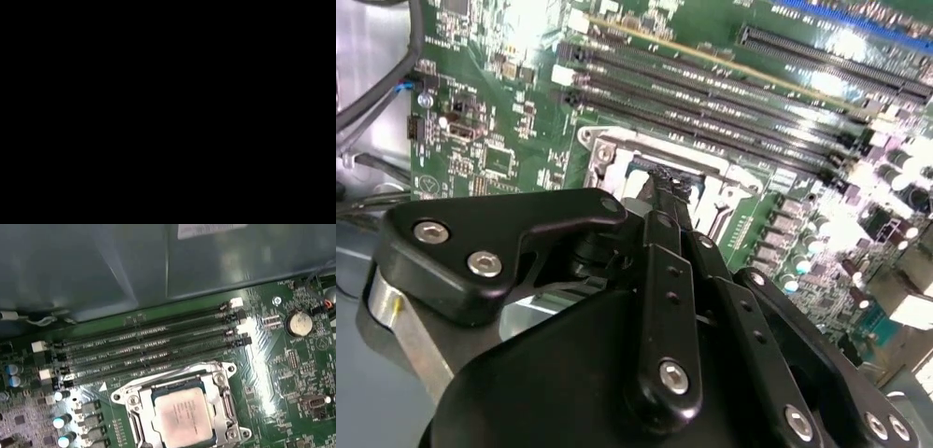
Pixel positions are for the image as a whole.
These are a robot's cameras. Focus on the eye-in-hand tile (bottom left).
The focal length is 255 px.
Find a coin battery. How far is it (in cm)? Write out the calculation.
Pixel: (300, 324)
Edge pixels: (286, 324), (313, 324)
Size in the image = 313 - 286 = 27 px
Actual size: about 2.3 cm
Depth = focal length * actual size / size in the image = 255 * 2.3 / 27 = 21.7 cm
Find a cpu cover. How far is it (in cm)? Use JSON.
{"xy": [138, 429], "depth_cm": 19.8}
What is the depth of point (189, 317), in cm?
20.3
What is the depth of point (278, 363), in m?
0.215
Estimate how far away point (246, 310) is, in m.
0.211
